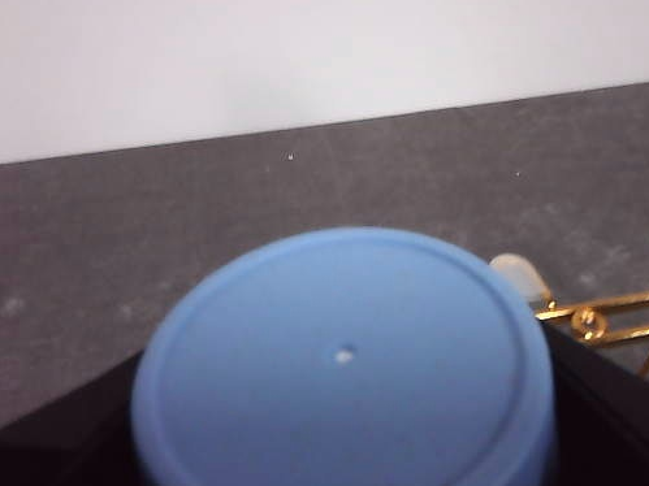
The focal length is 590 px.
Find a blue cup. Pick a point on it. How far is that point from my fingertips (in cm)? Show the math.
Where the fingertips would meet: at (361, 322), depth ≈ 13.3 cm
Blue cup: at (354, 370), depth ≈ 8.3 cm
Ahead = object depth - fingertip depth = 8.3 - 13.3 = -5.0 cm
Right of the fingertips ≈ -0.1 cm
Down from the fingertips ≈ -0.3 cm
Total distance = √(ahead² + right² + down²) = √((-5.0)² + (-0.1)² + (-0.3)²) = 5.0 cm
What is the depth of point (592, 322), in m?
0.200
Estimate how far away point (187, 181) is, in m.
0.546
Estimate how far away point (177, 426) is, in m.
0.078
